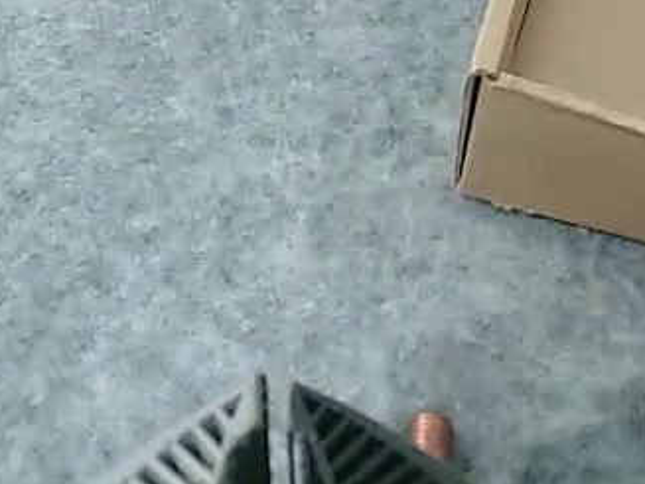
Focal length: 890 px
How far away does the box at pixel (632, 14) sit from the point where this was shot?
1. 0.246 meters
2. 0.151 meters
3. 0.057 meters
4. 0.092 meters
1
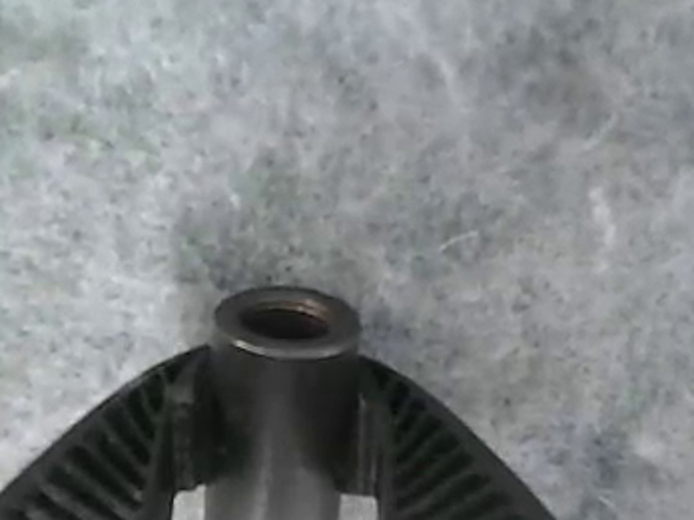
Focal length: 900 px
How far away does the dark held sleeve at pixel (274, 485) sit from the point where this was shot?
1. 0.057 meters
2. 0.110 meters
2
